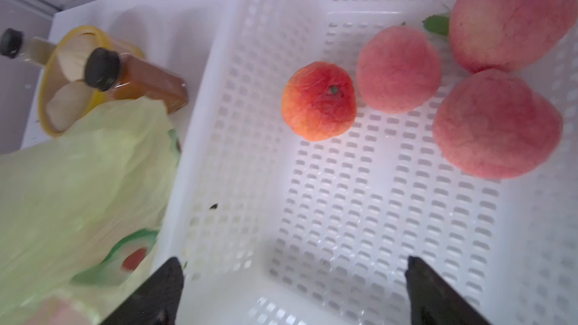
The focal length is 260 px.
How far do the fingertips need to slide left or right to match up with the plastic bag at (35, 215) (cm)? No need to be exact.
I'd say 14 cm to the left.

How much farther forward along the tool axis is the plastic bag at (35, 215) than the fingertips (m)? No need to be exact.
Looks like 0.04 m.

